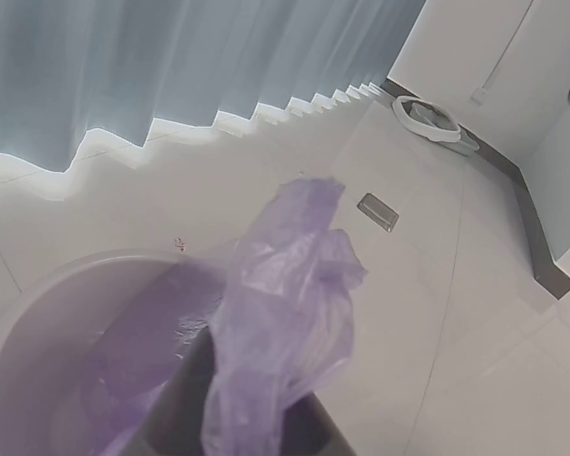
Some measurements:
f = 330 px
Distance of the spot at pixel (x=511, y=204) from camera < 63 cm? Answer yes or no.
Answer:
No.
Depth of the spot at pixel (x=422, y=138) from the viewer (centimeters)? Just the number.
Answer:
164.7
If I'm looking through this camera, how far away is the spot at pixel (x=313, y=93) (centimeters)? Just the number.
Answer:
119.7
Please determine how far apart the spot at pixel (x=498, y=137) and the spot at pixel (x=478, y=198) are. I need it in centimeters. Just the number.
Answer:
81.0
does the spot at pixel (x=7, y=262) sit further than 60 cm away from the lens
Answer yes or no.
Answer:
No.
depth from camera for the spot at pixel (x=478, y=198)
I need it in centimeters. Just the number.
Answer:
139.7
